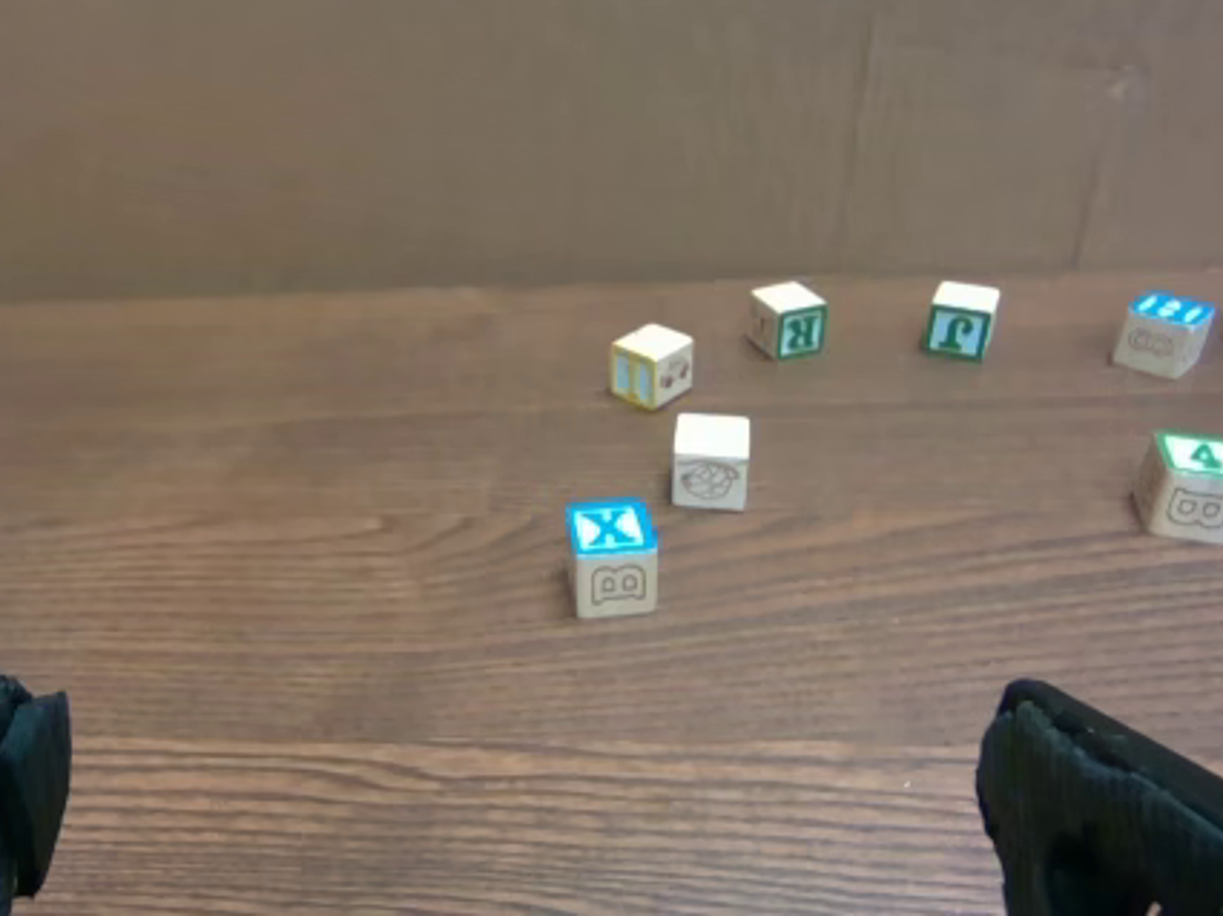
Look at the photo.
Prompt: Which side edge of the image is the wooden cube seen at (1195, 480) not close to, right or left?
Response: Left.

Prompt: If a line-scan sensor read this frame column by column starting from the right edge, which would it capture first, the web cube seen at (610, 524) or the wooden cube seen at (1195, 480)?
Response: The wooden cube.

